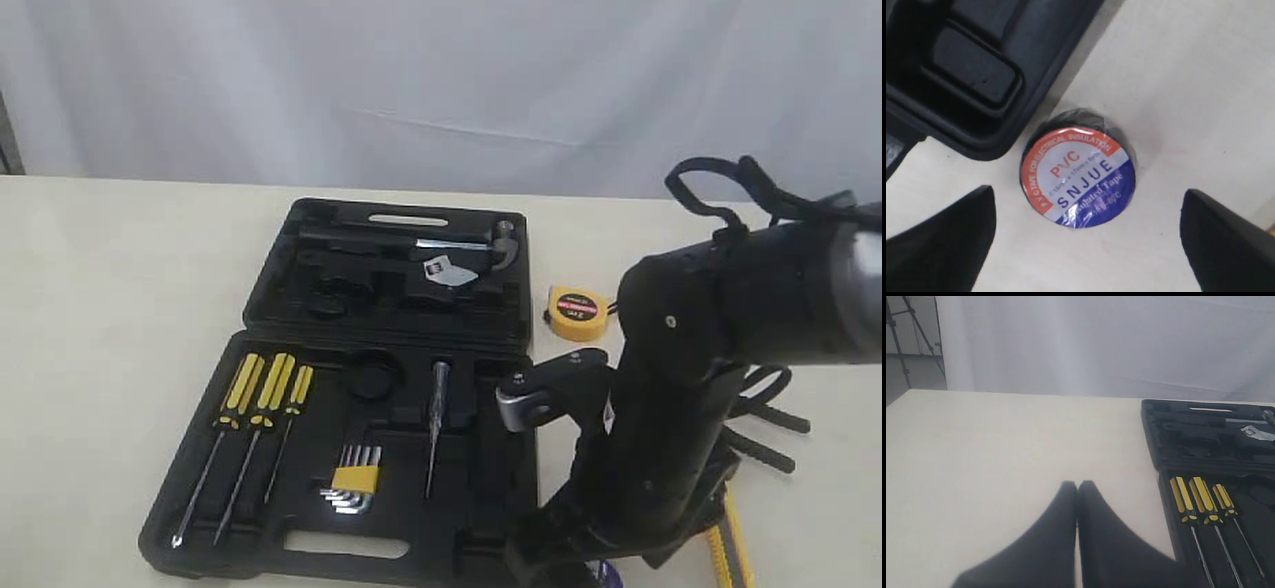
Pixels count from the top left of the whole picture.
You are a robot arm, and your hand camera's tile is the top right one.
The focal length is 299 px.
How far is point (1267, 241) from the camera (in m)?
0.078
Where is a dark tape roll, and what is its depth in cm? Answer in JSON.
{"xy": [1079, 176], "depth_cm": 13.5}
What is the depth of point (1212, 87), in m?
0.132
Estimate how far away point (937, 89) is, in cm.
13.2
